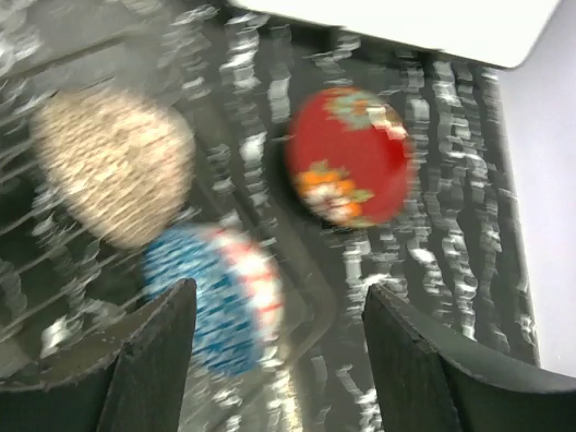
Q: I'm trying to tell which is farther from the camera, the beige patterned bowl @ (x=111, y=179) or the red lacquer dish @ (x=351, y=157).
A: The red lacquer dish is the farther one.
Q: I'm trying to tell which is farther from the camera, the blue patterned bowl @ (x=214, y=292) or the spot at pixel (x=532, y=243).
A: The spot at pixel (x=532, y=243) is the farther one.
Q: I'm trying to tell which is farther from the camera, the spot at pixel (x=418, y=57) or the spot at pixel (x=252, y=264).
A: The spot at pixel (x=418, y=57) is the farther one.
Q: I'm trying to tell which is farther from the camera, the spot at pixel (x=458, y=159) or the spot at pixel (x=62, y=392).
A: The spot at pixel (x=458, y=159) is the farther one.
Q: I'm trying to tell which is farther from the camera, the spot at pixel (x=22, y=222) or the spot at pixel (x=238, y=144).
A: The spot at pixel (x=238, y=144) is the farther one.
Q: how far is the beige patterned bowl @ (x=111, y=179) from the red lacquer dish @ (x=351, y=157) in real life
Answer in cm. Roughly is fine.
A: About 27 cm, straight-line.
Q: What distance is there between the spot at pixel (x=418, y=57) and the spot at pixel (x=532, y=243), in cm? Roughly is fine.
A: Roughly 31 cm.
